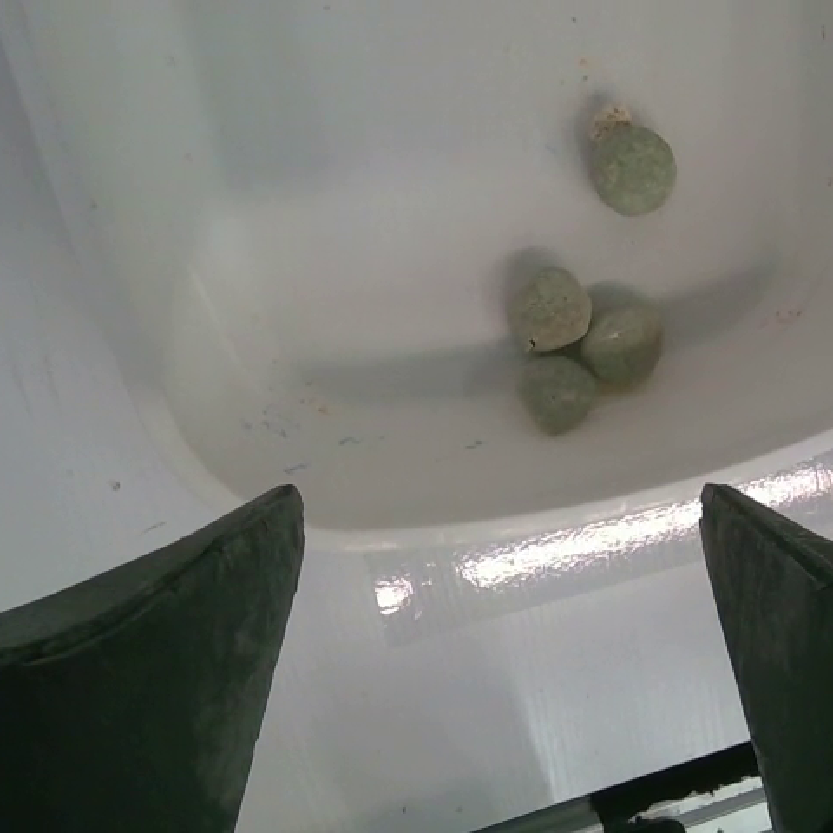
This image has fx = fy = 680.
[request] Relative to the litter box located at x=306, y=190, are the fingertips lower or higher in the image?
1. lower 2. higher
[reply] 1. lower
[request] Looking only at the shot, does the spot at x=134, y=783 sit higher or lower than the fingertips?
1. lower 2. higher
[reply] 1. lower
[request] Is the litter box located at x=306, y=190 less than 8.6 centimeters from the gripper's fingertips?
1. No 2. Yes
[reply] 1. No
